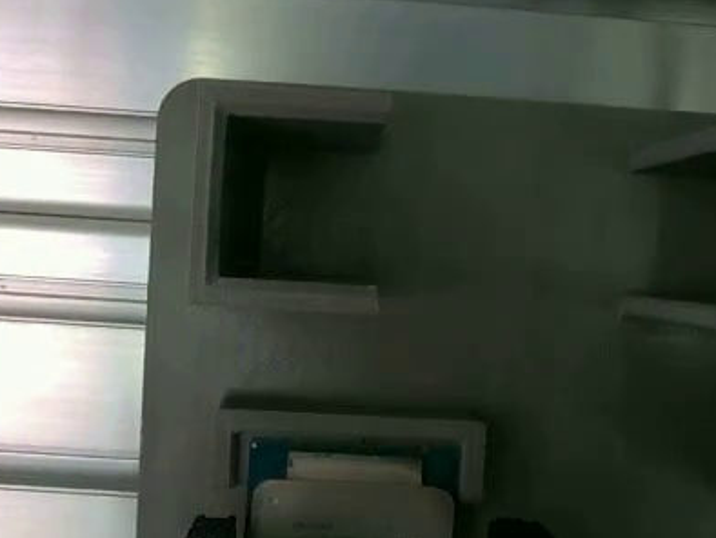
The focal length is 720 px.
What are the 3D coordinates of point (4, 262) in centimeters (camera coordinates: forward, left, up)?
(16.2, 8.2, 0.1)

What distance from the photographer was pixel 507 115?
163 millimetres

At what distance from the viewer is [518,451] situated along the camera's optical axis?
0.547 ft

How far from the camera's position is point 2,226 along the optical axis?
0.162 meters

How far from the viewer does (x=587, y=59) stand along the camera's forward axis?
6.67 inches

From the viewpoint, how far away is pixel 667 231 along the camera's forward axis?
0.167 metres

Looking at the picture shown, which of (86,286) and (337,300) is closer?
(337,300)

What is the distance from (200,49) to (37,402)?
9.0 centimetres

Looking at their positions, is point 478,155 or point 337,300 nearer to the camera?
point 337,300

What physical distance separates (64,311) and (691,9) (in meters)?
0.164

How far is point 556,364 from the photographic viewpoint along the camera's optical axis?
166 millimetres

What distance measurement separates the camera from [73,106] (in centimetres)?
16.0

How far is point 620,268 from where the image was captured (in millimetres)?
166

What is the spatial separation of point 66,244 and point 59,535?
0.068 m

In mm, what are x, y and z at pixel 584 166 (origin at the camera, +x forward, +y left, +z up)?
(165, -51, 23)

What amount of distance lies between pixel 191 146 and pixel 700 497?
0.142 meters

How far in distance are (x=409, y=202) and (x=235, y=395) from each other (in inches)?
2.29

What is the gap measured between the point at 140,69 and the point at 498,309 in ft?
0.322

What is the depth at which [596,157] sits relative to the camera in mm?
165

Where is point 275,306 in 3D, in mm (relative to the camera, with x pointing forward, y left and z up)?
(124, 14, -6)
